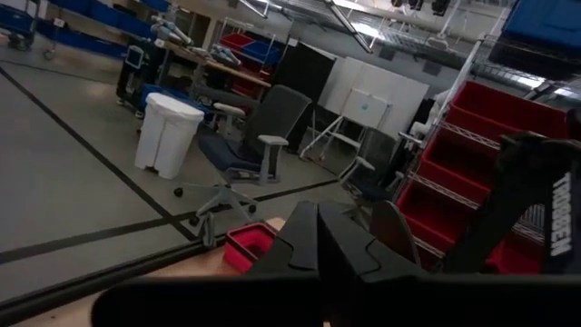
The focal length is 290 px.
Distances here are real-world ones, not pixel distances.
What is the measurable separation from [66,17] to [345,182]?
4.726 m

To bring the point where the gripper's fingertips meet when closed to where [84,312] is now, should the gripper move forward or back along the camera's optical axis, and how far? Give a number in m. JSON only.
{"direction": "forward", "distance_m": 0.247}

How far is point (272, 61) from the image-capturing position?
15.940ft

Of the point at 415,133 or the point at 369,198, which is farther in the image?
the point at 369,198

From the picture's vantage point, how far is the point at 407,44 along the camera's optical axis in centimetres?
456.4

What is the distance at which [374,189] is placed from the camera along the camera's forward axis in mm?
2845

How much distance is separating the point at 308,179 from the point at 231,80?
1696 millimetres

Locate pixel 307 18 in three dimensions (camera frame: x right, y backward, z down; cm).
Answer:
(27.1, -530.6, -267.3)

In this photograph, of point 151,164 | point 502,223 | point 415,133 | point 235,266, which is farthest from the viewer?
point 151,164

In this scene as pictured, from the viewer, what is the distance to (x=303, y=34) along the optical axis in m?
5.376

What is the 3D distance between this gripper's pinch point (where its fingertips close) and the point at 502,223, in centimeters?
40.8

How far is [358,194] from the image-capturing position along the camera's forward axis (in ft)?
9.377

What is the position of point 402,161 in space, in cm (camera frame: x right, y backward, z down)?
(117.6, -313.0, -5.1)

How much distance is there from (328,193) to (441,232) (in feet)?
7.076

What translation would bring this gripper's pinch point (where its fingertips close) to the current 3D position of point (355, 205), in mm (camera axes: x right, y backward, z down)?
(675, -3087, 412)

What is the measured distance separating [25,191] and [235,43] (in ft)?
13.437

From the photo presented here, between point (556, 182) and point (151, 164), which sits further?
point (151, 164)

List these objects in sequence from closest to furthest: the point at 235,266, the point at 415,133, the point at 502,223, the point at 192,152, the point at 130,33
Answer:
the point at 502,223, the point at 235,266, the point at 415,133, the point at 192,152, the point at 130,33

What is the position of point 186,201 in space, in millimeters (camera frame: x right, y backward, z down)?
(-806, -2236, 268)

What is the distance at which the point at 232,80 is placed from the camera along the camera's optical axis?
13.107ft

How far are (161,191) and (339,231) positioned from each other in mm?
2386

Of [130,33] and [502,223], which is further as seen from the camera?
[130,33]

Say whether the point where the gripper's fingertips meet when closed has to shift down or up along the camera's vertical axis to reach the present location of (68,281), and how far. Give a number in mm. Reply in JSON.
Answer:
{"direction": "down", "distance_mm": 127}

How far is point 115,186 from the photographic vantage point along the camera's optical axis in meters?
2.041

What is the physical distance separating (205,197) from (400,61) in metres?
3.925

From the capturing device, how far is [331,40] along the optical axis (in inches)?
203.36

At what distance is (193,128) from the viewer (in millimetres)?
2377
